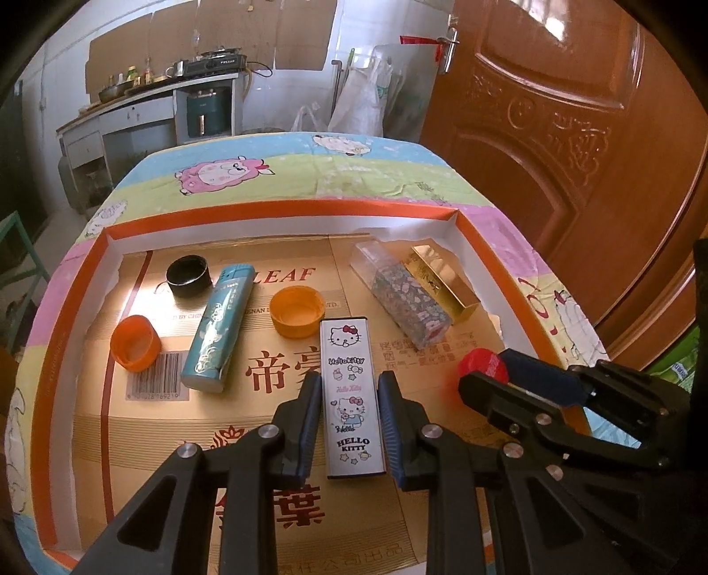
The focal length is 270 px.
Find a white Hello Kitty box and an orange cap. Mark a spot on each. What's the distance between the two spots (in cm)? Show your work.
White Hello Kitty box: at (352, 430), depth ≈ 10.9 cm
Orange cap: at (296, 306), depth ≈ 14.8 cm
Gap in the image plane ≈ 6.2 cm
Depth gap = 14.8 − 10.9 = 3.9 cm
Straight-line distance = √(gap in the image plane² + depth gap²) = √(6.2² + 3.9²) = 7.3 cm
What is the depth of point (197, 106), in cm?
98.5
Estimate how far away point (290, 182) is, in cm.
26.7
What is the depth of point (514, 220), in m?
0.547
